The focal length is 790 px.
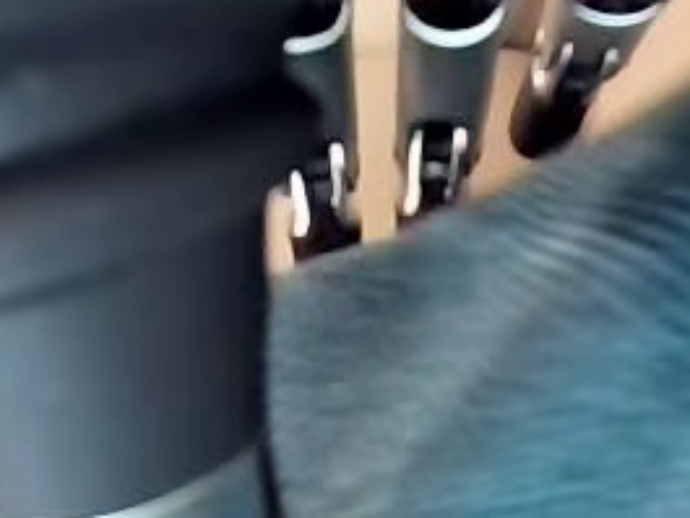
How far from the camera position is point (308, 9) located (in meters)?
0.120

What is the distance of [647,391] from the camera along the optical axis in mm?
103

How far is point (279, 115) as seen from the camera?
0.057 meters

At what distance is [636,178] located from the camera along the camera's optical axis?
12.4 centimetres

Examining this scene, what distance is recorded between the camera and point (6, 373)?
0.194 feet

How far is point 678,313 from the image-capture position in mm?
106

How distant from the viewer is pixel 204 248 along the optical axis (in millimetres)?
61

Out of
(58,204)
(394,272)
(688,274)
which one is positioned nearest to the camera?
(58,204)

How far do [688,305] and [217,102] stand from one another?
76mm

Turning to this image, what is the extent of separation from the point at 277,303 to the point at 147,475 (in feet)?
0.226

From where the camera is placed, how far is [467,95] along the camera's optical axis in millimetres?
152

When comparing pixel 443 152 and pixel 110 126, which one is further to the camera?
pixel 443 152

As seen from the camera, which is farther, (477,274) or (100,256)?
(477,274)

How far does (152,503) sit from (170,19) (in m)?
0.041

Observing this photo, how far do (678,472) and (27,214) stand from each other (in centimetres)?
7.8

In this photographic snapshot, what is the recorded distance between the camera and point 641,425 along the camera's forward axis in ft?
0.328

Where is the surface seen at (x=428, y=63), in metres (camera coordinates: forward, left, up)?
(0.144, -0.014, 0.034)

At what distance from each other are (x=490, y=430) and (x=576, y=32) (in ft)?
0.203

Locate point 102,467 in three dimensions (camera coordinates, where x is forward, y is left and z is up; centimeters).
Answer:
(6.5, 2.1, -1.8)

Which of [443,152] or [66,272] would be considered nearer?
[66,272]

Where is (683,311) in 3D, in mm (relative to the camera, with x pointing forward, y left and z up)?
(106, -45, -7)

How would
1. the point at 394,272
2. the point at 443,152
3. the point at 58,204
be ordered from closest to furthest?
the point at 58,204, the point at 394,272, the point at 443,152
